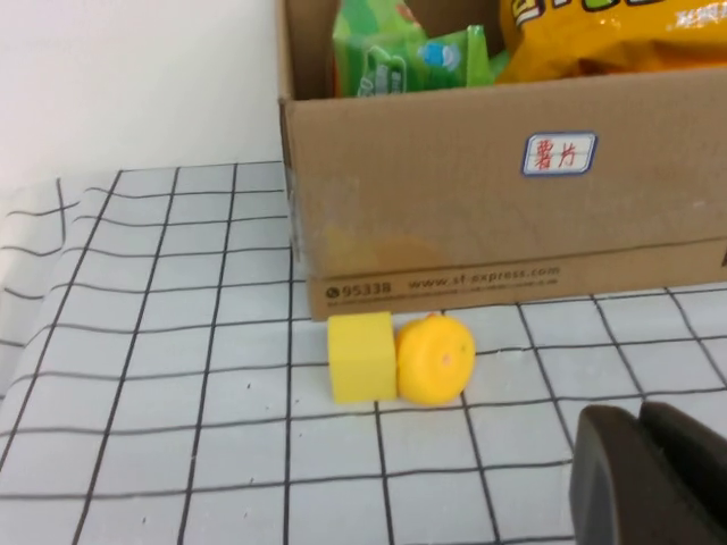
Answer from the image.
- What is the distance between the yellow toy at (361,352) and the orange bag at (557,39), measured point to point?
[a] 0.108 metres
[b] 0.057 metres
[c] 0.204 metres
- c
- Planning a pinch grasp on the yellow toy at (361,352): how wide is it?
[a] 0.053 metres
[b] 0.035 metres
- b
